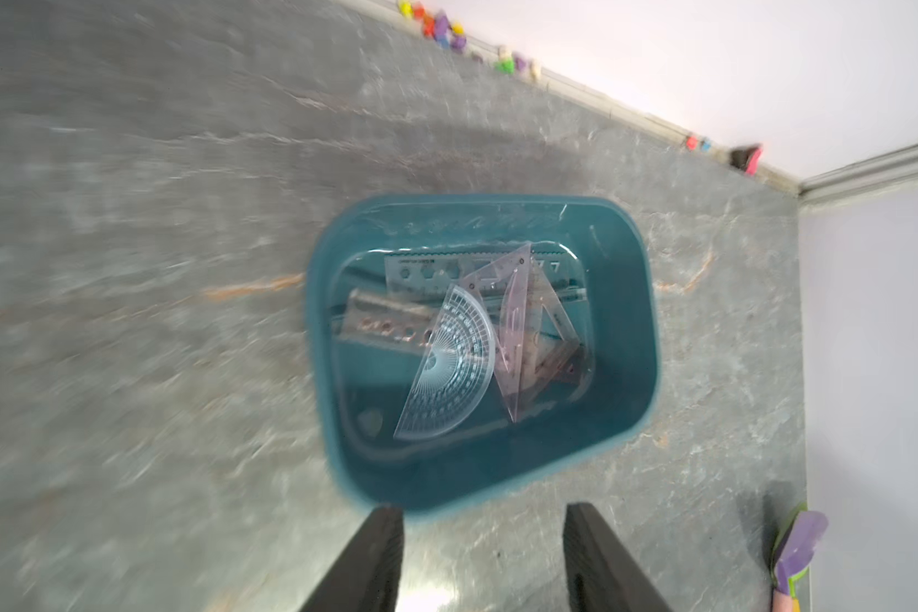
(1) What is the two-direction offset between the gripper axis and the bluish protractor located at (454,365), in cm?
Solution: 1.6 cm to the left, then 7.2 cm down
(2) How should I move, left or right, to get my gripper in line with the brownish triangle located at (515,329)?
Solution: right
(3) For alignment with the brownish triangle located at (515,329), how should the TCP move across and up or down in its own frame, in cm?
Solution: 3.3 cm to the right, then 6.2 cm down
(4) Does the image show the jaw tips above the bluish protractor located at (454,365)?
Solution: no
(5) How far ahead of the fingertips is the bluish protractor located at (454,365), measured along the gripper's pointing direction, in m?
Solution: 0.171 m
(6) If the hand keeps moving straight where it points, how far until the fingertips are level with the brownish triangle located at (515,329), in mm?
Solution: 205 mm
